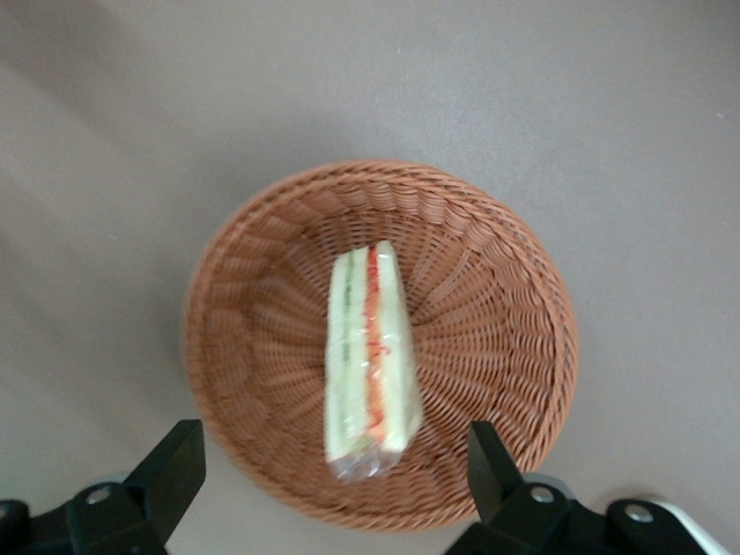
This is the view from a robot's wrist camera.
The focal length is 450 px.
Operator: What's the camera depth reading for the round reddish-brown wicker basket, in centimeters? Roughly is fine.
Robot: Estimated at 35 cm.
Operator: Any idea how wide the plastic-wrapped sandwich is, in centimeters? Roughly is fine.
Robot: Approximately 6 cm.
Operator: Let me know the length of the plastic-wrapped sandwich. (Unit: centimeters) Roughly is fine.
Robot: It's about 15 cm long.
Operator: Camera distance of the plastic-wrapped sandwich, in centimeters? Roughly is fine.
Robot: Approximately 28 cm.
